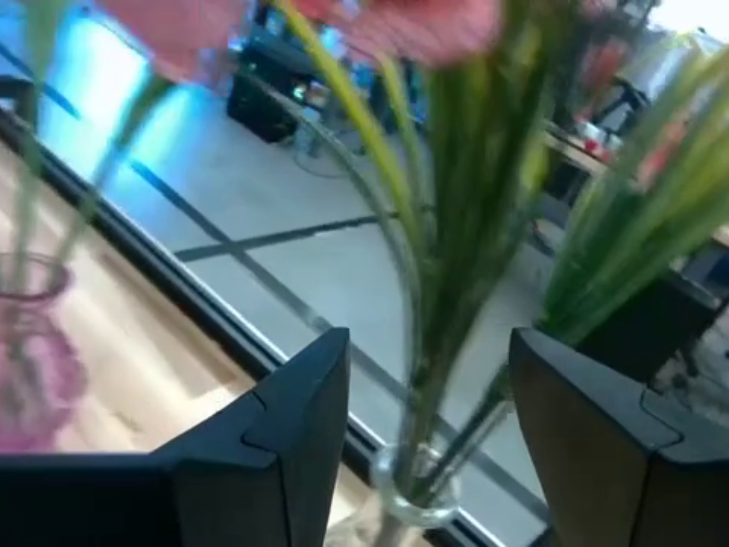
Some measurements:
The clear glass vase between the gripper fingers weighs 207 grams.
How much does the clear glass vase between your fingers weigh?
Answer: The clear glass vase weighs 207 grams.
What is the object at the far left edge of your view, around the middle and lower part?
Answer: A pink glass vase
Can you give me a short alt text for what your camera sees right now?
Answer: Artificial-looking flowers with green stems stand in glass vases on a wooden surface, seen between two dark gripper fingers.
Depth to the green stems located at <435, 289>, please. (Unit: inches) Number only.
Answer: 5.3
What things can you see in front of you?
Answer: I can see pink flowers, green stems, a clear glass vase, a pink vase, a light wooden surface, a pale floor with dark lines, and my dark gripper fingers.
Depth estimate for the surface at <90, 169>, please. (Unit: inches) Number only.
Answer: 87.6
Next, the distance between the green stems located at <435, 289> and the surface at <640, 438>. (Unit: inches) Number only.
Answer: 3.1
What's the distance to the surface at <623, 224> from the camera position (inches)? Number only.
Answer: 5.5
